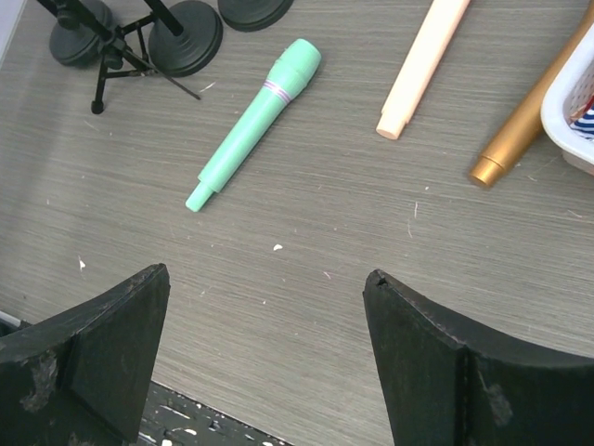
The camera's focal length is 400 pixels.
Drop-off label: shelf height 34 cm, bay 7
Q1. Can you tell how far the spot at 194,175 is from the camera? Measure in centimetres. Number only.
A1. 50

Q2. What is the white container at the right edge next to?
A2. A gold-coloured tube

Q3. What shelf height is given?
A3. 34 cm

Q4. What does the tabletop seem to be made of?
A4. Wood or wood-look laminate

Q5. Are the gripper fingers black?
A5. Yes, they are black

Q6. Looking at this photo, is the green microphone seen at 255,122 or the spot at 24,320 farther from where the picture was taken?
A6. spot at 24,320

